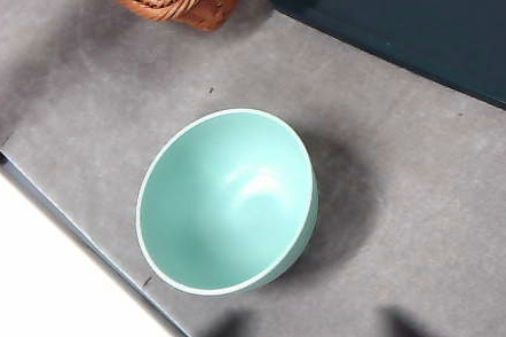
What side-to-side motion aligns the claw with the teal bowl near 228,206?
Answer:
61 mm left
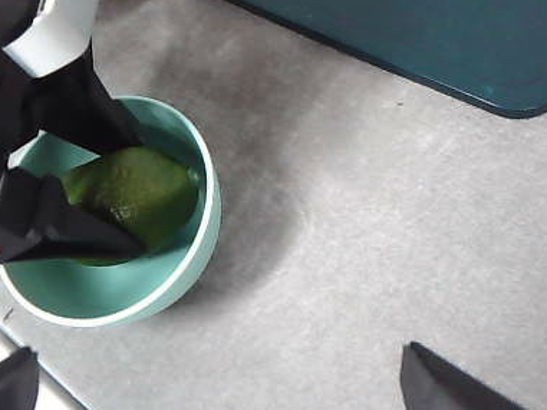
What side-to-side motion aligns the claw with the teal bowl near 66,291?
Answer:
78 mm left
